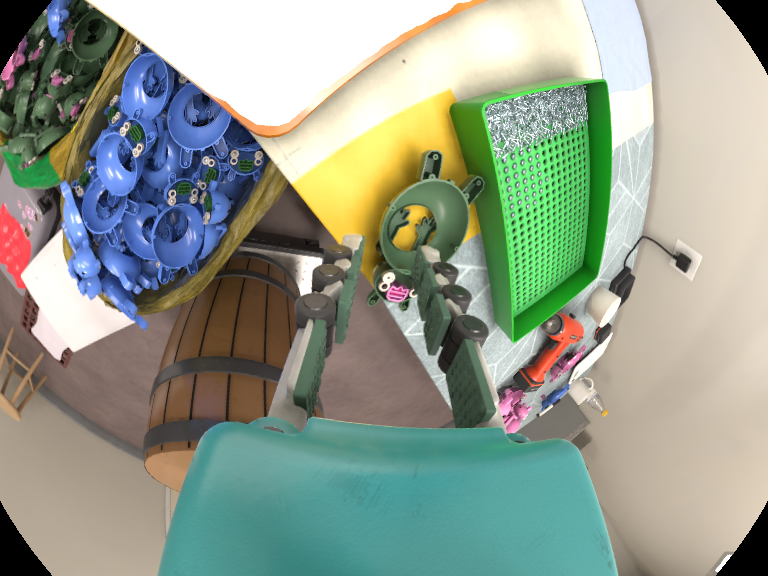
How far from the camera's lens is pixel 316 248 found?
0.803m

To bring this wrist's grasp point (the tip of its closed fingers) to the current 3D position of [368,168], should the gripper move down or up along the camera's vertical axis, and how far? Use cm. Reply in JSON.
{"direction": "up", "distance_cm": 8.4}

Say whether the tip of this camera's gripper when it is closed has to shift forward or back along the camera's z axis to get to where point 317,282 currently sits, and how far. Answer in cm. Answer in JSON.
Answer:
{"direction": "back", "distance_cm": 4.1}

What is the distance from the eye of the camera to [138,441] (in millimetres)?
1205

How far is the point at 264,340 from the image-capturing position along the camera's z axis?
1.470 feet

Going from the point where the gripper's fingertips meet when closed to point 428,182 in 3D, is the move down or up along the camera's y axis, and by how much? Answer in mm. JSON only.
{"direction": "up", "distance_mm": 71}

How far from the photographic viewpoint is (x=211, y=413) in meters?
0.285

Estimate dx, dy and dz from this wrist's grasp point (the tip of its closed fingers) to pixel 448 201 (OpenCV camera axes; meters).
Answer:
(0.052, -0.064, 0.064)

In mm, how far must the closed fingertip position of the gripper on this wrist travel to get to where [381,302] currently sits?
1036

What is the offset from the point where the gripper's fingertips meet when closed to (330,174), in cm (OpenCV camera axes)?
(-4.4, -7.6, 3.6)

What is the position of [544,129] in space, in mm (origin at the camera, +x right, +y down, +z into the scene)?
(163, -161, 201)

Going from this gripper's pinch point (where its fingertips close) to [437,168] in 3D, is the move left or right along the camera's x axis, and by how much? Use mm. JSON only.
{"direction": "right", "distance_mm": 37}

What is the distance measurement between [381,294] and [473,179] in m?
0.126

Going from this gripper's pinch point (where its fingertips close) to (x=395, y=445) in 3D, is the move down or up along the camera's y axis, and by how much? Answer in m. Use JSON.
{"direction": "down", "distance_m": 0.039}

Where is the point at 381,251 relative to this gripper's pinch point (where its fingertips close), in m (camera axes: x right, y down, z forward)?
(-0.005, -0.021, 0.074)

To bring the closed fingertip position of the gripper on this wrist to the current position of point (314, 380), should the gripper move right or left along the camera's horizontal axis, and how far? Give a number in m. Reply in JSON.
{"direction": "left", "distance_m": 0.023}

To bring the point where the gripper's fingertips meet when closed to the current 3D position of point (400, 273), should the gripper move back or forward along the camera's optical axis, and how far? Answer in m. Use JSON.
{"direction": "forward", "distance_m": 0.084}

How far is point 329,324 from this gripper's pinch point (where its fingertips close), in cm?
6.5

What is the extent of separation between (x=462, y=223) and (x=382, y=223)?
0.076 metres

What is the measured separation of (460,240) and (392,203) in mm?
76
